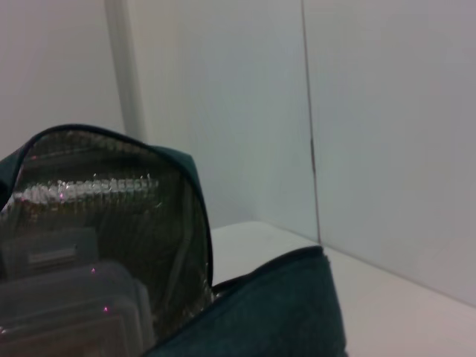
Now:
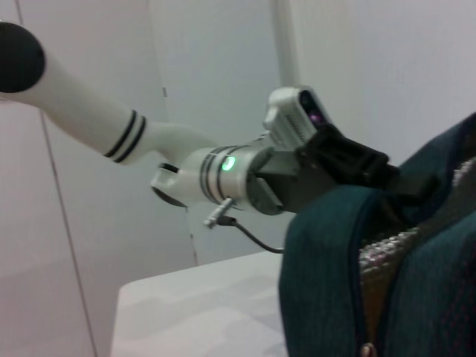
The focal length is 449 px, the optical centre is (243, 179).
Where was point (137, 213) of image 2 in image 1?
out of view
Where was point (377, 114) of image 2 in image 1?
[201, 111]
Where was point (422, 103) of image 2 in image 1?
[239, 106]
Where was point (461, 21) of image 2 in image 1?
[274, 21]
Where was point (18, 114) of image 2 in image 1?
out of view
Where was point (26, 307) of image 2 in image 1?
out of view
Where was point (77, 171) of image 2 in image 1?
out of view
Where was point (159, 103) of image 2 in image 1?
out of view
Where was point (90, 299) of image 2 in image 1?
out of view
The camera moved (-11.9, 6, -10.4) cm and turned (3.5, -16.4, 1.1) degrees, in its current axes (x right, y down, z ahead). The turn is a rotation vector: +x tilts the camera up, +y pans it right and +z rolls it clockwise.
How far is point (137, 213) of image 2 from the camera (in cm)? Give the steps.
Match in image 1: out of view, so can't triangulate
Estimated depth: about 158.0 cm
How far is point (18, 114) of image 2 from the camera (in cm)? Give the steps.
Match in image 1: out of view, so can't triangulate
Estimated depth: about 147.0 cm
